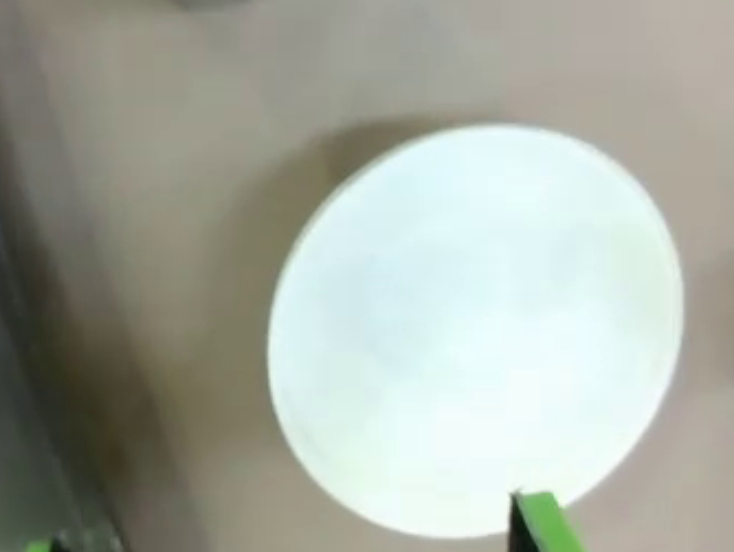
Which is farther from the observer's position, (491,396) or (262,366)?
(262,366)

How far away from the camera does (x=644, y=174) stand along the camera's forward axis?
0.254m

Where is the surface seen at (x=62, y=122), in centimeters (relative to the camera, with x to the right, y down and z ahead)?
(-8.7, -4.4, 21.5)

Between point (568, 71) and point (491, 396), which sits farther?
point (568, 71)

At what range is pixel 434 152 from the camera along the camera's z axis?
0.617 ft

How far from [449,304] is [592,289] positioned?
40 millimetres

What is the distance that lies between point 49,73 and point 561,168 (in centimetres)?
14.4

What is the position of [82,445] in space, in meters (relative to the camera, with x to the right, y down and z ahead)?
(-0.089, 0.055, 0.238)

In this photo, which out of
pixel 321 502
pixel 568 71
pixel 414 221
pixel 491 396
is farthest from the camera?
pixel 321 502

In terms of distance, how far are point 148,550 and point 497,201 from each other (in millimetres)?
165

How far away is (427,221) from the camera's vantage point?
195mm

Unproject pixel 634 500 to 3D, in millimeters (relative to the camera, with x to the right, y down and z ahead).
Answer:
(104, 86, 288)

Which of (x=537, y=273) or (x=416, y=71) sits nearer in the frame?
(x=537, y=273)

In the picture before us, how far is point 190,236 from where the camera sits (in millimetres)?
230

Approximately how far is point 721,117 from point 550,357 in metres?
0.113

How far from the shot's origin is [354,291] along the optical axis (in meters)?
0.196

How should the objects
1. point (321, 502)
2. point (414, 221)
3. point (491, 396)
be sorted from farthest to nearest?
1. point (321, 502)
2. point (491, 396)
3. point (414, 221)

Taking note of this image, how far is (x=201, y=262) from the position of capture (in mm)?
233

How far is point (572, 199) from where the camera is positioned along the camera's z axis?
0.200m

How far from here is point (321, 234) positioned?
187mm

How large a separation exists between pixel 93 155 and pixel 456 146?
0.105m

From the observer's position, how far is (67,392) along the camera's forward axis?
23.5 centimetres

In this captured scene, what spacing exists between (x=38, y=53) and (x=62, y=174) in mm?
36
